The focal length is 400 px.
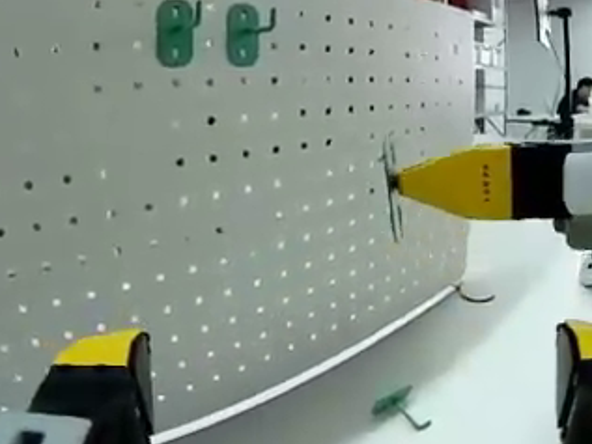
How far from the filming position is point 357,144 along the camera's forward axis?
342mm

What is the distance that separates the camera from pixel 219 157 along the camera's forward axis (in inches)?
10.61

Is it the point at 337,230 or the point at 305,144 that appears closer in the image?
the point at 305,144

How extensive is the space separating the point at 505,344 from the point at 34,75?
488 millimetres

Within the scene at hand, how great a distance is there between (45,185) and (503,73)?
4.983 m

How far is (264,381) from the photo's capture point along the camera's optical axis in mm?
349

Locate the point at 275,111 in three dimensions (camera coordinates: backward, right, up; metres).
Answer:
(-0.286, -0.016, 0.082)

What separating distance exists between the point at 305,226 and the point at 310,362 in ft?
0.479

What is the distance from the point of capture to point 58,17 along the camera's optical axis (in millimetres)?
180

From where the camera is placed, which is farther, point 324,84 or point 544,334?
point 544,334

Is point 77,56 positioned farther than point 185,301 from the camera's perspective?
No

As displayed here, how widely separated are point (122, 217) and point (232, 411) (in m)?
0.204

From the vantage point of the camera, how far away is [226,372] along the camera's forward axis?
0.321 meters

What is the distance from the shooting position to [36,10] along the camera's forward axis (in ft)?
0.557

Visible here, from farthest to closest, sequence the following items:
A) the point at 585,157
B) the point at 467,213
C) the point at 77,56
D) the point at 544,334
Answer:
the point at 544,334 → the point at 77,56 → the point at 467,213 → the point at 585,157

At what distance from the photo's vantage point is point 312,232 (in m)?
0.337

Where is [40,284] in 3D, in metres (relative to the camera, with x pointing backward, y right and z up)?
(-0.216, -0.166, -0.048)

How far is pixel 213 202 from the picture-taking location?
0.276m

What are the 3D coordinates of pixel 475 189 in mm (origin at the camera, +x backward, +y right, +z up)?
(-129, 63, 10)

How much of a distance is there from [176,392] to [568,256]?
0.610 meters

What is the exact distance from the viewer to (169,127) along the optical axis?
0.243 metres

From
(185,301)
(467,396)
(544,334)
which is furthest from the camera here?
(544,334)

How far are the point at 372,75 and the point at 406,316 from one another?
0.289 metres
